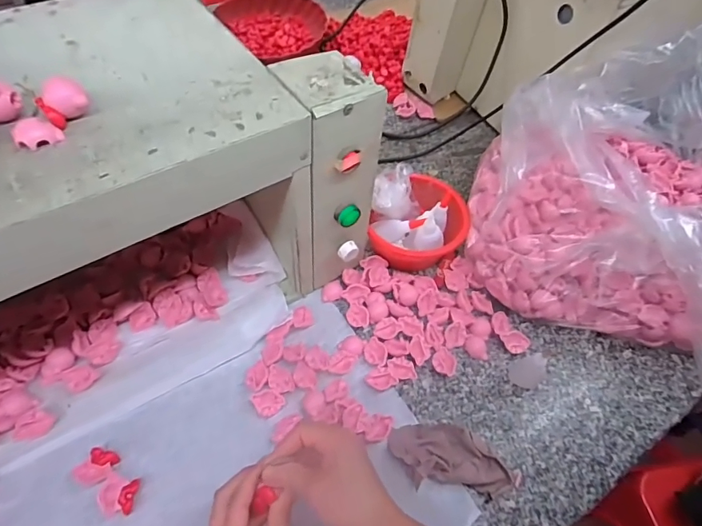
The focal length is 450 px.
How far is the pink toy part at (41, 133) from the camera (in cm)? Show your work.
Edges: (15, 144), (61, 130)
True span: about 3.5 cm
Span in pixels = sqrt((61 - 15)^2 + (144 - 130)^2) = 48 px
Depth = focal length * true span / span in pixels = 450 * 3.5 / 48 = 32.8 cm
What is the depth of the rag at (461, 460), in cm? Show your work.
Edges: (395, 457), (517, 472)
True span: about 13.4 cm
Span in pixels = sqrt((517 - 395)^2 + (472 - 457)^2) = 123 px
Depth = focal length * true span / span in pixels = 450 * 13.4 / 123 = 49.0 cm
